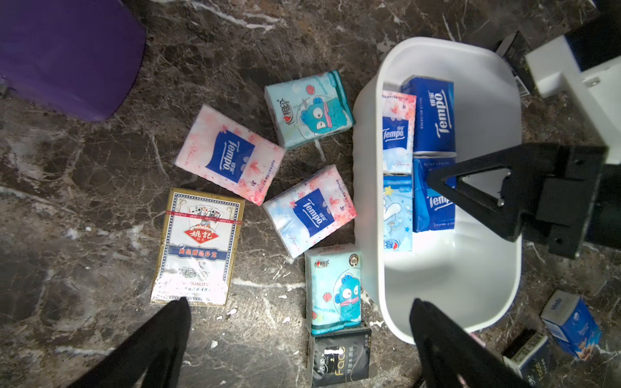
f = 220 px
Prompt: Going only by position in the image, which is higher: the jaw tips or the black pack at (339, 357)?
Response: The jaw tips are higher in the image.

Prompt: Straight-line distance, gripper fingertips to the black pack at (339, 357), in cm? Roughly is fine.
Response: 16 cm.

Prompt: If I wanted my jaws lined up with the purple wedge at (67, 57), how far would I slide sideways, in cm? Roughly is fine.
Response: 14 cm left, approximately.

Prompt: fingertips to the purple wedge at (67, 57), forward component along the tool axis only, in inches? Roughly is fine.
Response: 3 in more.

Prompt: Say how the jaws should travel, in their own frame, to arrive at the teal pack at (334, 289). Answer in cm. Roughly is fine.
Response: Using the gripper's own axes, the move from the fingertips to the teal pack at (334, 289) is 3 cm right, 8 cm down and 8 cm forward.

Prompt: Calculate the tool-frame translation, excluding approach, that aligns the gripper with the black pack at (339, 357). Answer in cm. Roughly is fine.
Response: Move the gripper 3 cm right and 15 cm down.

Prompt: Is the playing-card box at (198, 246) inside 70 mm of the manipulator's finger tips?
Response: no

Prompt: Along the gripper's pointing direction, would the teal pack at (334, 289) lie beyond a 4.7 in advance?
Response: no

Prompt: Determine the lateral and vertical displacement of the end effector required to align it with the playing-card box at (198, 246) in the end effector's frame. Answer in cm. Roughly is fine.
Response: Move 9 cm left and 3 cm down.

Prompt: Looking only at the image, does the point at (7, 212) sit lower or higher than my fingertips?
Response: The point at (7, 212) is higher in the image.

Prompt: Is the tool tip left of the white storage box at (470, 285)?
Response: yes

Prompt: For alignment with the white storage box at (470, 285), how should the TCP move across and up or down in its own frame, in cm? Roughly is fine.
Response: Move 18 cm right and 11 cm down.

